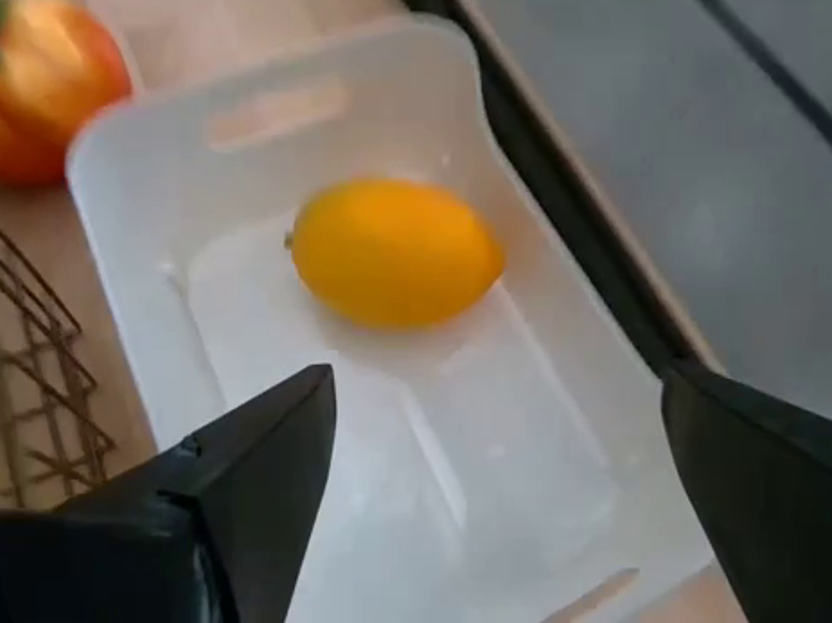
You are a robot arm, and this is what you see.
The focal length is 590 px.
How far forward, along the gripper's axis, is the white tray at (457, 424) from the tips of the jaws? Use mm. Just the number.
=> 103
How far forward, along the gripper's axis, is the yellow-orange round fruit at (399, 248) from the tips of the jaws? Use mm. Just the number.
=> 101
How far forward, along the gripper's axis, is the orange pepper at (18, 76) from the tips of the jaws? Use mm. Just the number.
=> 140
